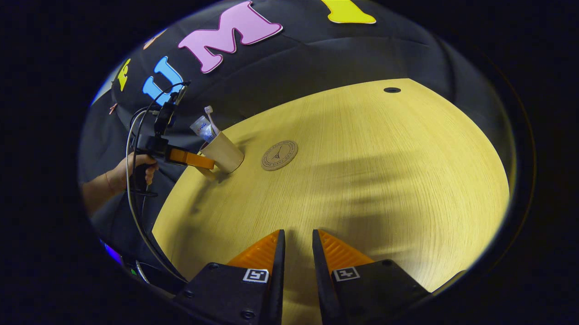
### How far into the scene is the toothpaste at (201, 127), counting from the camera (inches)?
12.2 inches or so.

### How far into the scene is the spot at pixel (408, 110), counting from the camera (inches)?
8.6 inches or so.

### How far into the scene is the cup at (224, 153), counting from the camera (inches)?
13.3 inches or so.

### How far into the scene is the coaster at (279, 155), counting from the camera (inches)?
12.6 inches or so.

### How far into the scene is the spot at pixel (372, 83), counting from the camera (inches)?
14.8 inches or so.

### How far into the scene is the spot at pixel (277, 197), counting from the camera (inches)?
9.2 inches or so.

